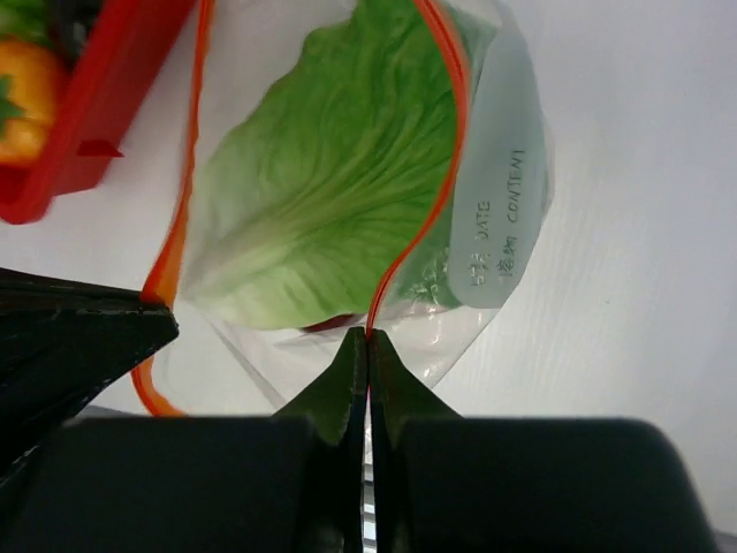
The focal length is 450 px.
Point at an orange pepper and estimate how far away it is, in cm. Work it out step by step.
Location: (35, 77)
Edges: (33, 44), (33, 163)
Apparent size = 163 - 44 = 119 px
True size ≈ 7.4 cm
Distance = focal length × true size / apparent size = 450 × 7.4 / 119 = 28.0 cm
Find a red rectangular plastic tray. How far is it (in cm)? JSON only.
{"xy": [136, 31], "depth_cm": 25.6}
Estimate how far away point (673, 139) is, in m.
0.288
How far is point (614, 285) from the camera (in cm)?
31.8
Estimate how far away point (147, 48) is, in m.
0.281
